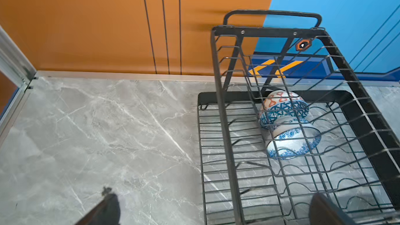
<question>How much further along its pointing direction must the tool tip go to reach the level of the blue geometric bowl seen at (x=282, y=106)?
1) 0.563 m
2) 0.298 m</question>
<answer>2</answer>
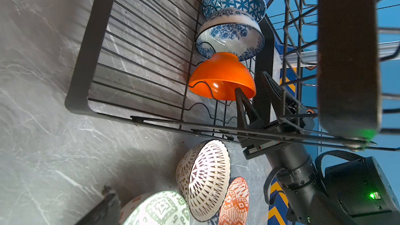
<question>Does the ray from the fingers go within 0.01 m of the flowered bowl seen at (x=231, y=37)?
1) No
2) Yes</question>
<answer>1</answer>
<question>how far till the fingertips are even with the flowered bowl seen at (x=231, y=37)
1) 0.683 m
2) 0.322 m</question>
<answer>2</answer>
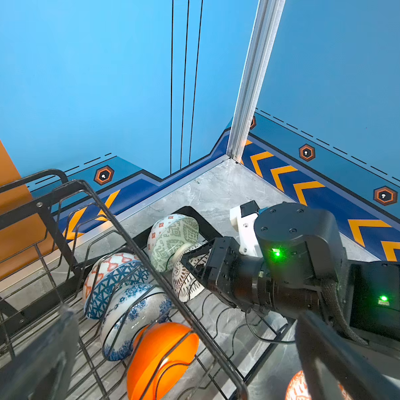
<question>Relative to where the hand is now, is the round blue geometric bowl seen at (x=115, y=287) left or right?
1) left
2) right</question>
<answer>1</answer>
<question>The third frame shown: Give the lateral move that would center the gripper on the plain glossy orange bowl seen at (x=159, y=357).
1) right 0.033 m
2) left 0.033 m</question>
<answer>2</answer>
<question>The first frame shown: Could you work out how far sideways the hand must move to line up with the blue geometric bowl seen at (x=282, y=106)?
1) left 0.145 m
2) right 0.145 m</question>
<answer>2</answer>
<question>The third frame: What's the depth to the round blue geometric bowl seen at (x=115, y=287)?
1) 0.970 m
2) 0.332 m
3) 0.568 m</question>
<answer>2</answer>
